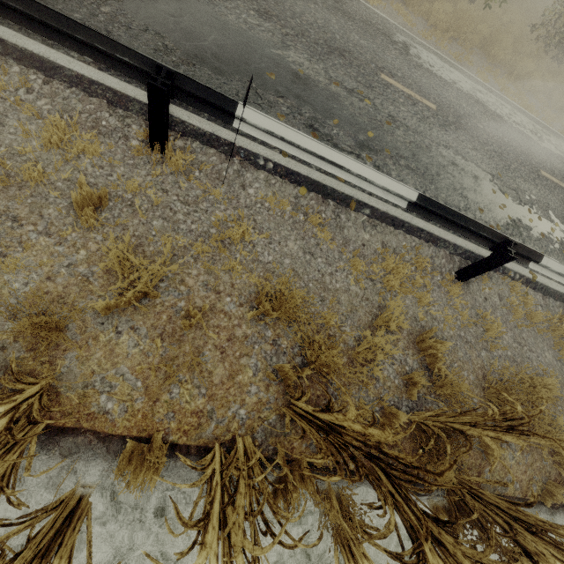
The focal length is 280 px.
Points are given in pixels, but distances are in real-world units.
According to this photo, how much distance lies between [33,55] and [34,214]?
2.11 metres

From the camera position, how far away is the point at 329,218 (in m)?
4.23

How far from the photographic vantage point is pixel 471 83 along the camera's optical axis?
329 inches

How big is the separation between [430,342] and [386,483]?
1889 mm

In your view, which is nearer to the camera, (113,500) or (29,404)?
(29,404)

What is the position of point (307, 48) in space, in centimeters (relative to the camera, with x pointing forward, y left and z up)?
(541, -48, 447)

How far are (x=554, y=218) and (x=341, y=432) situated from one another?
7971 millimetres

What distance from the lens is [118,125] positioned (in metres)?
3.49

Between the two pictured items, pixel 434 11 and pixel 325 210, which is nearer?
pixel 325 210

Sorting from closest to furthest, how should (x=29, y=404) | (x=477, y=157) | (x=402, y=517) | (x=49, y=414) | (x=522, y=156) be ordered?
1. (x=29, y=404)
2. (x=49, y=414)
3. (x=402, y=517)
4. (x=477, y=157)
5. (x=522, y=156)

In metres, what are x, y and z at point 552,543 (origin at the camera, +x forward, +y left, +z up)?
(2.34, -2.25, -2.17)

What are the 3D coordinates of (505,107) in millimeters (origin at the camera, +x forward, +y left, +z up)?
(8617, -6826, 5345)

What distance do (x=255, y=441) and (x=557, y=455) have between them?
14.9 ft

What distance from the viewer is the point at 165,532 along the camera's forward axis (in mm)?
2592

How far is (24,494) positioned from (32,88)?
4157 millimetres

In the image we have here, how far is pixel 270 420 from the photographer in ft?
9.51

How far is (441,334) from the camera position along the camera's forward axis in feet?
13.7

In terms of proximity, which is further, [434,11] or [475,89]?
[434,11]

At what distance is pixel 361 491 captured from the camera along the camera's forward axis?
10.5 ft

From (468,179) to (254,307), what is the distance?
5.49m

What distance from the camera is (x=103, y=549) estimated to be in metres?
2.41

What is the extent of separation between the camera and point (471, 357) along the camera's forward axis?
423cm

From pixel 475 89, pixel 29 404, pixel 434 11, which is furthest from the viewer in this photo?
pixel 434 11
